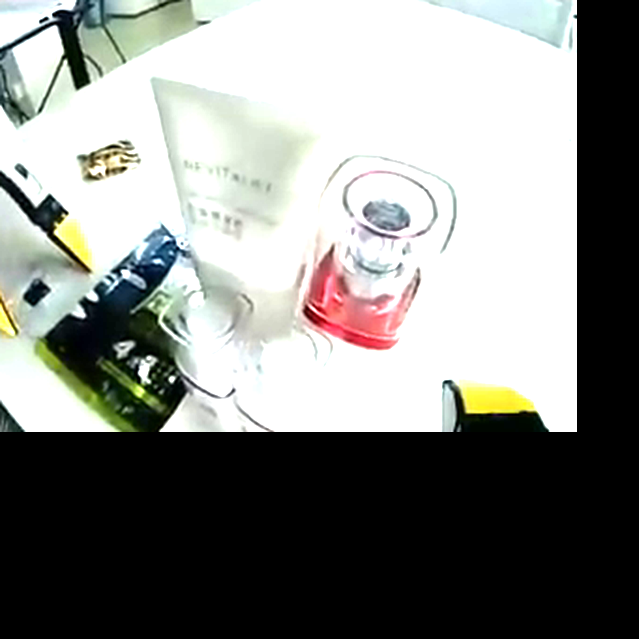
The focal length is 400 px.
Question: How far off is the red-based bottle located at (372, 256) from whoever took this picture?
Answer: about 11.0 centimetres

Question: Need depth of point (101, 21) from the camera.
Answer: about 296.9 centimetres

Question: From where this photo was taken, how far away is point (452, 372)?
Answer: about 23.5 centimetres

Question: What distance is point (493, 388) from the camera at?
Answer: about 9.6 centimetres

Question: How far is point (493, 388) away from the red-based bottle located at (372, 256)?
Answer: about 5.5 centimetres

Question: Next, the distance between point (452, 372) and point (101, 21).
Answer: about 375.3 centimetres

